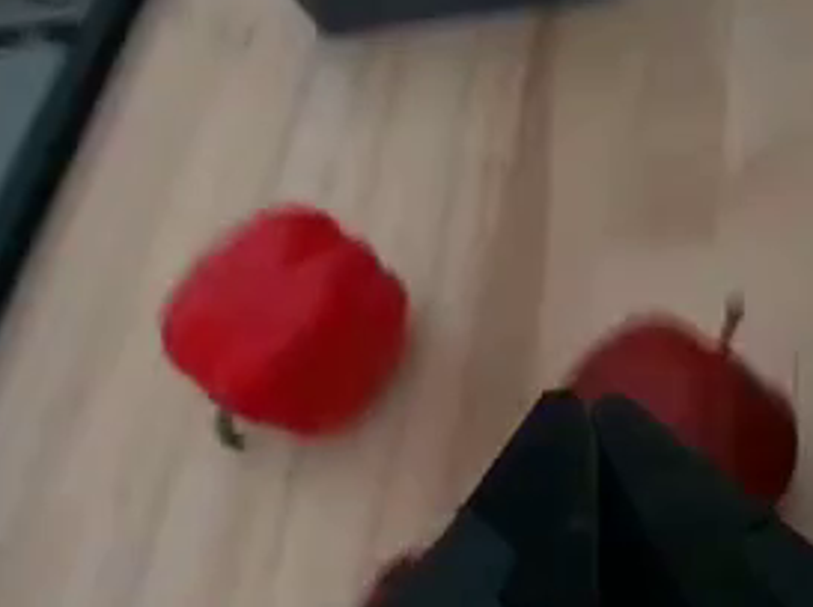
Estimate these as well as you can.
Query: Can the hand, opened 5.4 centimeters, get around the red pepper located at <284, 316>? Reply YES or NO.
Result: NO
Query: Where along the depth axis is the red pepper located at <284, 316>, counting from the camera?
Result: Approx. 333 millimeters
